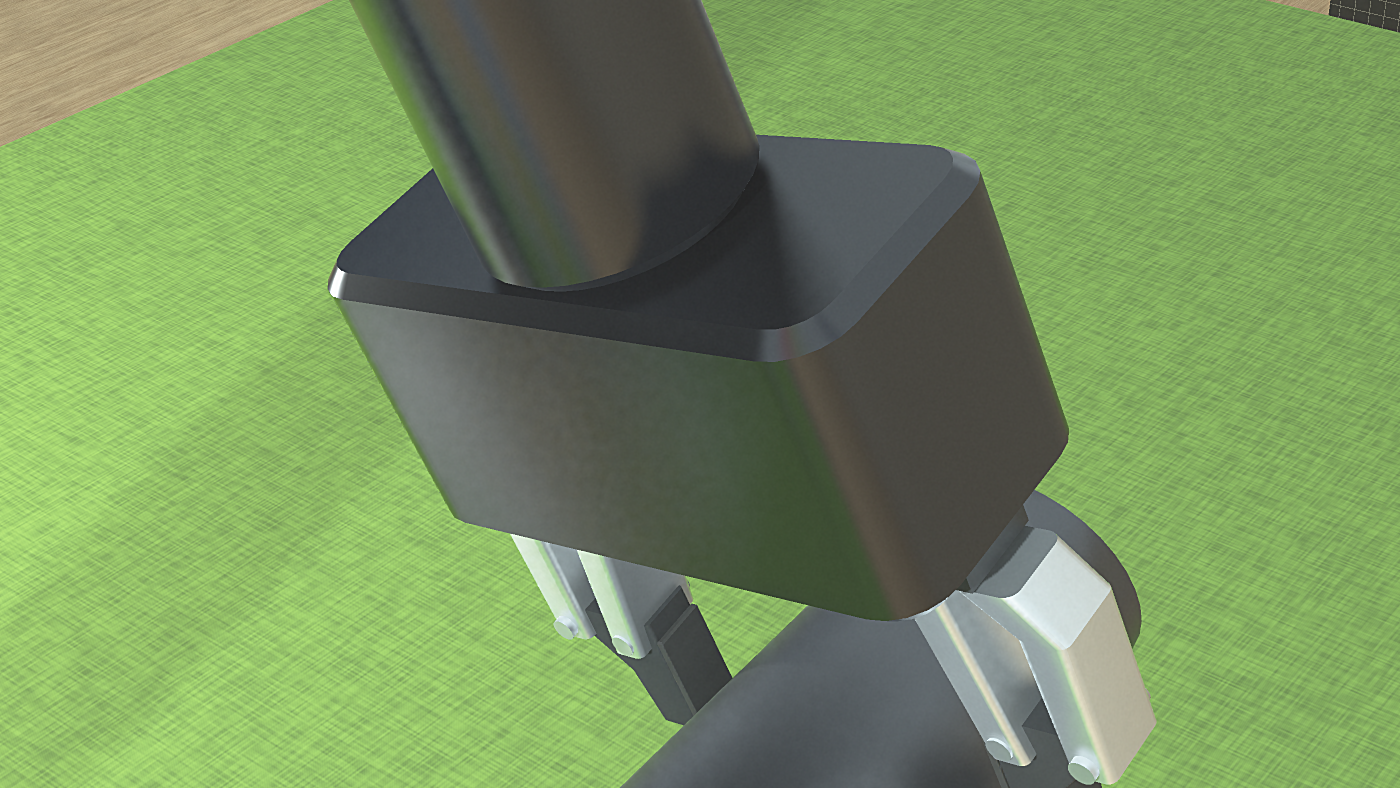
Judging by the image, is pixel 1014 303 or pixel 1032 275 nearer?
pixel 1014 303

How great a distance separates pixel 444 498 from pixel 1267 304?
90.6cm

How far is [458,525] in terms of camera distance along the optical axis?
1060mm

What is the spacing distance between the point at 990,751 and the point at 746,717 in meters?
0.043

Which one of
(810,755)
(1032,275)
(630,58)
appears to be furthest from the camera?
(1032,275)

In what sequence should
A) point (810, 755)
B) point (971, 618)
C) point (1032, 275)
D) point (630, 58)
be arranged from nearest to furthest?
point (630, 58) < point (971, 618) < point (810, 755) < point (1032, 275)

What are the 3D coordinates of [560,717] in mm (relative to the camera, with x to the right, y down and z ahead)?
(-59, 136, 941)

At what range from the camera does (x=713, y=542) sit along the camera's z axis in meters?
0.324

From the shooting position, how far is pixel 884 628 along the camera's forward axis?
377 mm

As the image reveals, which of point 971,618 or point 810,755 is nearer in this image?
point 971,618

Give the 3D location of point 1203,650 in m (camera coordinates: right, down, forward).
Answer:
(0.216, 0.110, 0.962)

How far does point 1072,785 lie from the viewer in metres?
0.350

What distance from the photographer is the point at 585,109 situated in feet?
0.965

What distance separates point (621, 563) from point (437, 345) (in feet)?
0.221

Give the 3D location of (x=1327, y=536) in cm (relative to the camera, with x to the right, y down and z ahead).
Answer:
(28.8, 6.5, 102.7)

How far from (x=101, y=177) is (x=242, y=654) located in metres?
0.498

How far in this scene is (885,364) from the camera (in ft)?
0.959

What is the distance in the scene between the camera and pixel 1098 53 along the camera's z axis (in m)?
1.482

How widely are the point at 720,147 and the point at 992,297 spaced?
4.3cm

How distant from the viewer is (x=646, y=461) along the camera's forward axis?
1.053 feet

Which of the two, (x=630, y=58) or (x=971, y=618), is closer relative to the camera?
(x=630, y=58)

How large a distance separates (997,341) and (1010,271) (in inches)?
0.40

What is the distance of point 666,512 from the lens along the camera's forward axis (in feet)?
1.072
